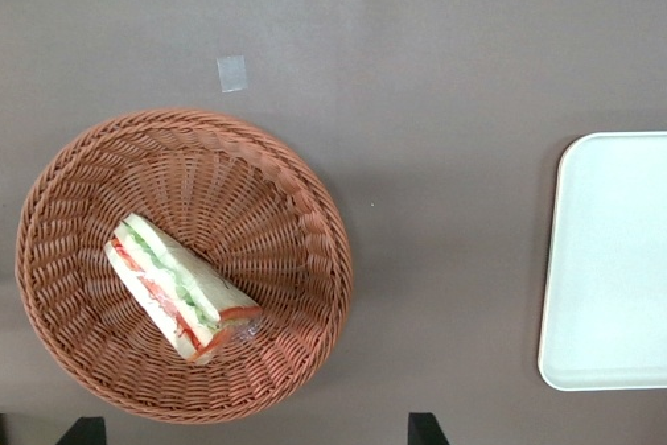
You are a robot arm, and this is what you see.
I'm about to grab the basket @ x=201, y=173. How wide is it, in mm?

295 mm, roughly.

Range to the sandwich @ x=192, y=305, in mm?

It's roughly 399 mm from the lens.

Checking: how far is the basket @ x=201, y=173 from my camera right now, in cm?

It's 47.2 cm away.

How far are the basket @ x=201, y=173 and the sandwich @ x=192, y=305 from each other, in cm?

approx 13.3 cm

